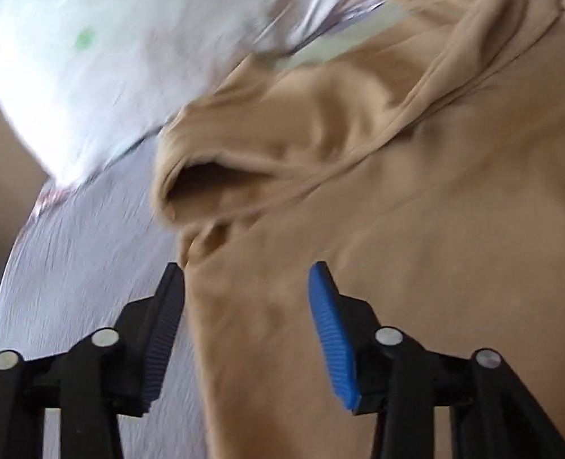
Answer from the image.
[request] Can you tell if pixel column 179, row 235 is closer to the camera than pixel column 176, row 99?
[reply] Yes.
[request] Can you tell if pixel column 422, row 32 is closer to the camera than pixel column 191, row 27?
[reply] Yes.
[request] Can you tell if pixel column 233, row 39 is closer to the camera than pixel column 362, row 403?
[reply] No.
[request] Estimate the distance from the camera to pixel column 485, row 91.
[reply] The depth is 7.1 in.
